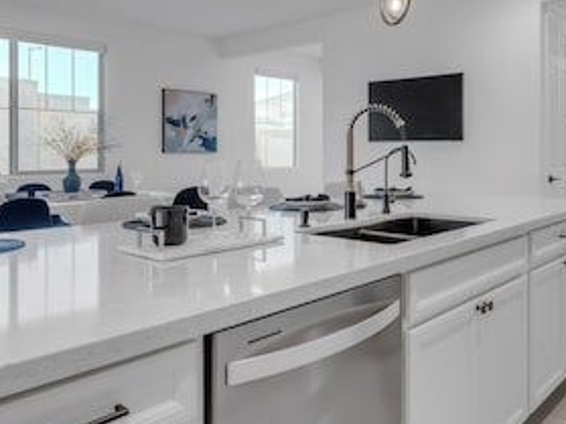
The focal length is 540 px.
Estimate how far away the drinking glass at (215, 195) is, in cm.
162.5
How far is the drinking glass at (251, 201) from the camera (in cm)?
174.5
